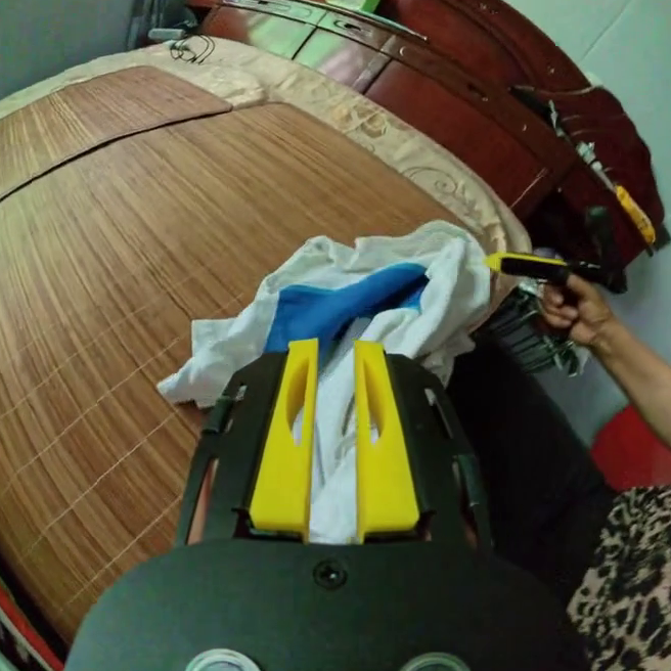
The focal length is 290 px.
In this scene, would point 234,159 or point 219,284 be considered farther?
point 234,159

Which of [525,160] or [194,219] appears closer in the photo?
[194,219]

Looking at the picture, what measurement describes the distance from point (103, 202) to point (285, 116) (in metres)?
0.904

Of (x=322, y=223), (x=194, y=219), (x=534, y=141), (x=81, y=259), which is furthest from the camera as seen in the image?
(x=534, y=141)

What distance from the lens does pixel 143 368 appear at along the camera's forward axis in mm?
444

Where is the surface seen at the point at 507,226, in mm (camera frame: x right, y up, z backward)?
(784, 503, -1127)

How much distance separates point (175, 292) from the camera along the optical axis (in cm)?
52.9

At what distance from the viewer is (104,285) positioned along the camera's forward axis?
0.477m

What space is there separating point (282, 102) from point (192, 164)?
2.578 ft

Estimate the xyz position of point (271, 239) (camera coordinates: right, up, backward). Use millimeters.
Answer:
(-157, 236, -678)

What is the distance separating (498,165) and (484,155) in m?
0.081

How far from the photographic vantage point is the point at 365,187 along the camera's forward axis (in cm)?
94.7

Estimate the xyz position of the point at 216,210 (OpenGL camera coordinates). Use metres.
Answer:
(-0.305, 0.325, -0.667)

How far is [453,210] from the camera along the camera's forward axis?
3.515 feet

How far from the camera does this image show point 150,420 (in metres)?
0.412

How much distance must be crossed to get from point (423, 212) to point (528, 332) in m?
0.730

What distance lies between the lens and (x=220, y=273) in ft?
1.921

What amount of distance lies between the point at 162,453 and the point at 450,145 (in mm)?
1597

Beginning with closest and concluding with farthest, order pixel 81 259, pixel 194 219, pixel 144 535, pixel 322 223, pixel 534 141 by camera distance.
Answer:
pixel 144 535, pixel 81 259, pixel 194 219, pixel 322 223, pixel 534 141

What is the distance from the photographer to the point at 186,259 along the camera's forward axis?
57.3 cm

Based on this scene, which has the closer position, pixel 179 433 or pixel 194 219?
pixel 179 433

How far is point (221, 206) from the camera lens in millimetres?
680

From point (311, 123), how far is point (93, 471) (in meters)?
1.439
